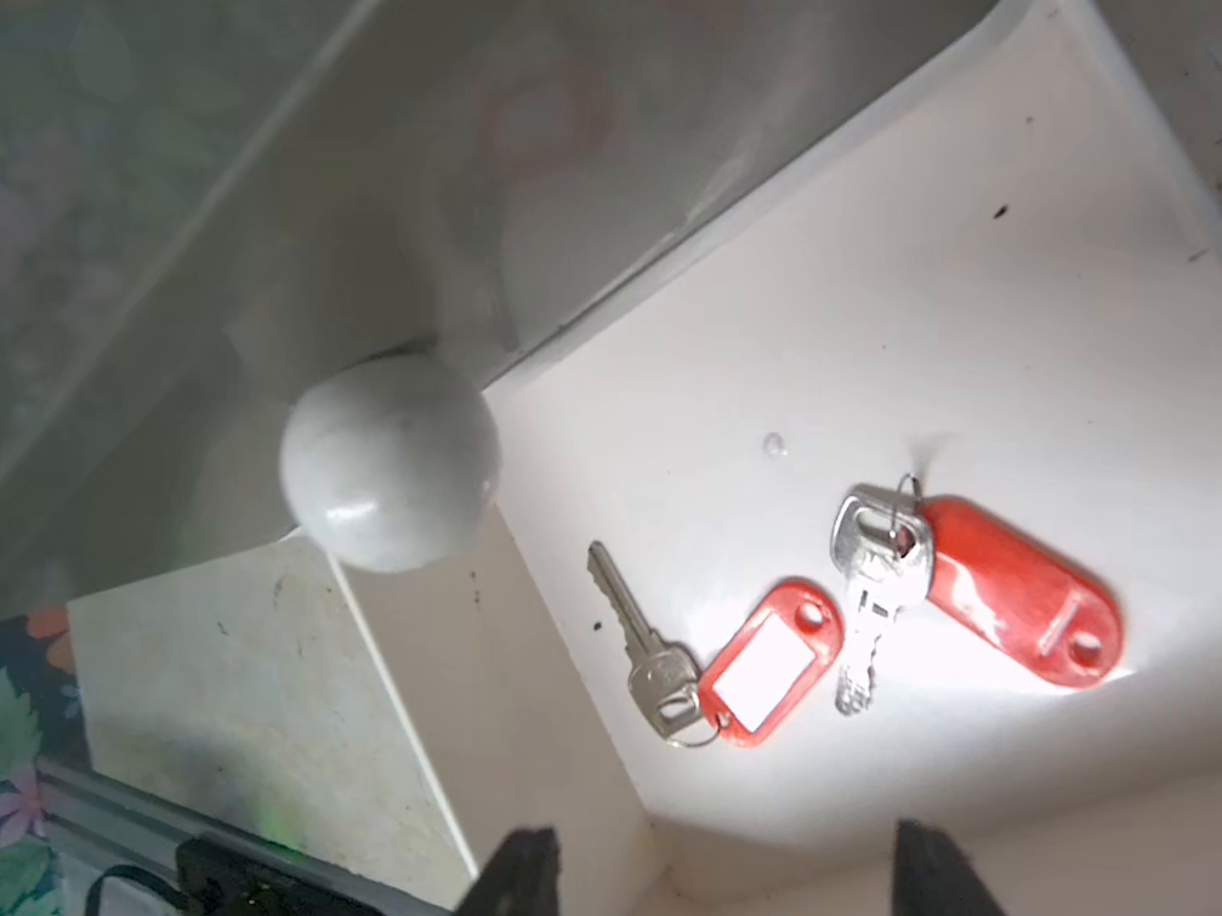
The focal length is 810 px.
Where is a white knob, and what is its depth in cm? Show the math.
Location: (387, 447)
Edges: (286, 500), (495, 430)
Size in the image = sqrt((495 - 286)^2 + (500 - 430)^2) = 220 px
Real size ≈ 2.8 cm
Depth = focal length * real size / size in the image = 810 * 2.8 / 220 = 10.3 cm
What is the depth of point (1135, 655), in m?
0.165
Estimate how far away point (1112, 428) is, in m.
0.161
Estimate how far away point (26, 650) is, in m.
0.680
